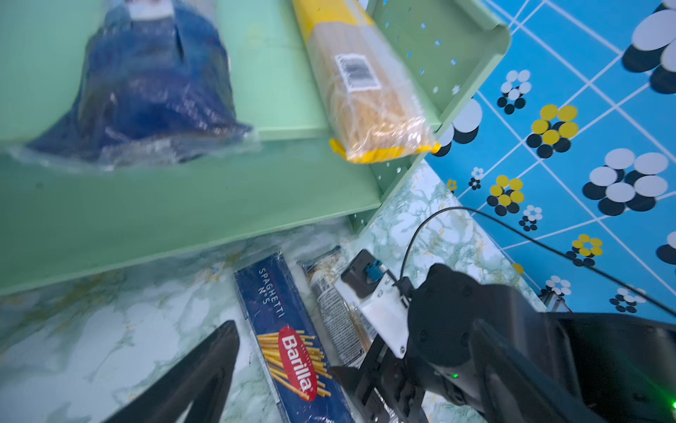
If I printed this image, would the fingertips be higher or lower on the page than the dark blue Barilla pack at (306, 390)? higher
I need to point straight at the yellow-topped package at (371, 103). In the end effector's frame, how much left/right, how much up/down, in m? right: 0.015 metres; up: 0.070 metres
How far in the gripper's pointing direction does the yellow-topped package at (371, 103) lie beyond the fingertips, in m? 0.106 metres
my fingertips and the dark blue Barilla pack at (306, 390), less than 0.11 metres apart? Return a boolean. false
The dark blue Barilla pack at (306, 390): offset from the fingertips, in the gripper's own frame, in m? left: 0.052 metres; down: 0.235 metres; forward: 0.095 metres
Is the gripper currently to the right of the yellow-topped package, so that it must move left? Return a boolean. false
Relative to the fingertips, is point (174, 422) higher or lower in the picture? lower
